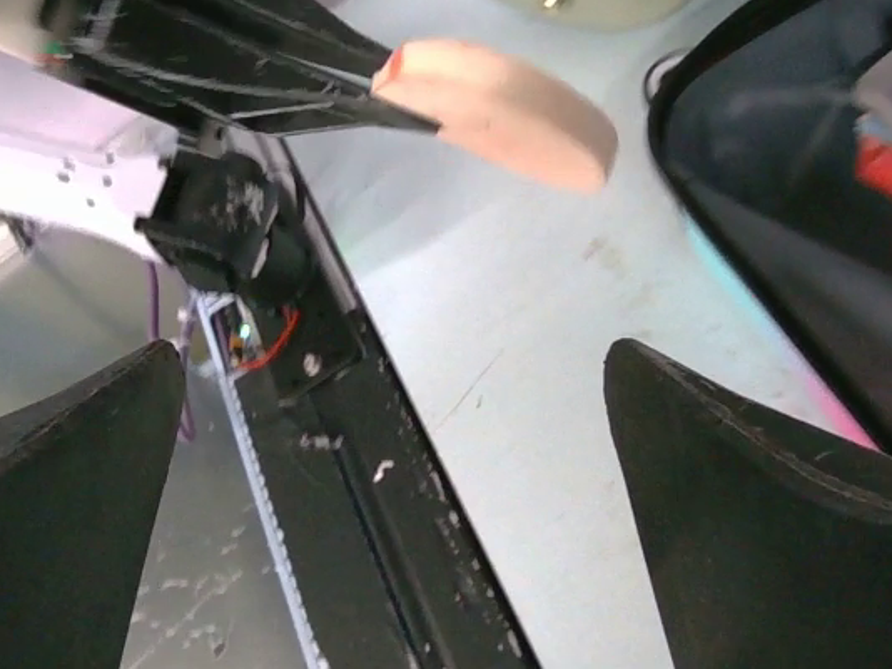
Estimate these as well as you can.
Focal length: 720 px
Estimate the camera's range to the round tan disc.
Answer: Maybe 224 mm.
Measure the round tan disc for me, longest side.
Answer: It's about 81 mm long.
